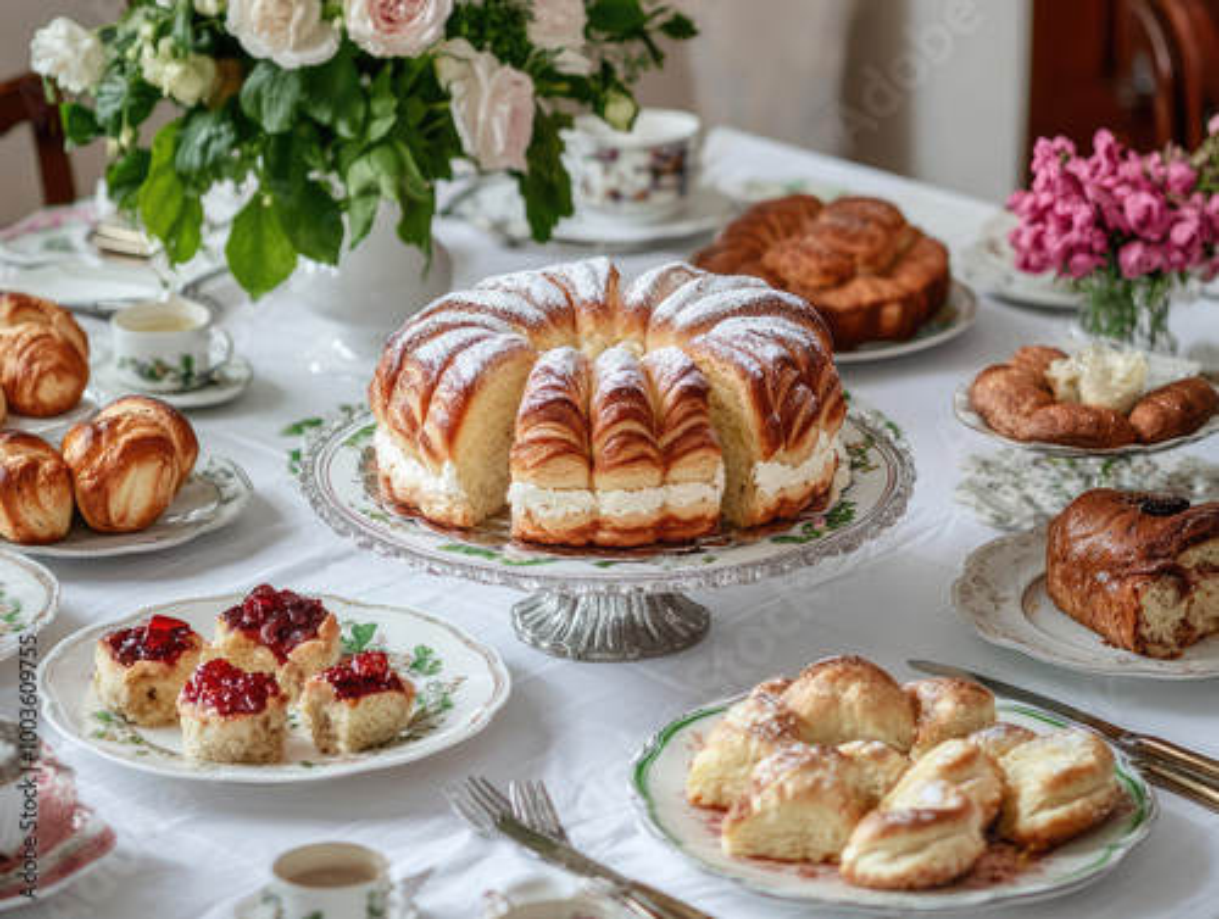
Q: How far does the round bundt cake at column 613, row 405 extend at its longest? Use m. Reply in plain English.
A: Judging from the image, the round bundt cake at column 613, row 405 is about 0.256 m long.
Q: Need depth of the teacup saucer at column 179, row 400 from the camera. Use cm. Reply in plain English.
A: The distance between the lens and the teacup saucer at column 179, row 400 is 171.7 cm.
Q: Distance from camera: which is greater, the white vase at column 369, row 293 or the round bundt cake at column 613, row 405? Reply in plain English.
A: Of the two, the white vase at column 369, row 293 and the round bundt cake at column 613, row 405, the farther is the white vase.
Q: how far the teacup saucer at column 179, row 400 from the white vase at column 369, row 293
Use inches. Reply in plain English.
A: The real-world distance between the teacup saucer at column 179, row 400 and the white vase at column 369, row 293 is approximately 6.1 in.
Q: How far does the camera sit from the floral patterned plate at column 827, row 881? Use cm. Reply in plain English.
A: From where the picture was taken, the floral patterned plate at column 827, row 881 is about 116.4 cm away.
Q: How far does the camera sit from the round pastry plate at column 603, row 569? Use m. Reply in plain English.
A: The round pastry plate at column 603, row 569 is at a depth of 1.326 m.
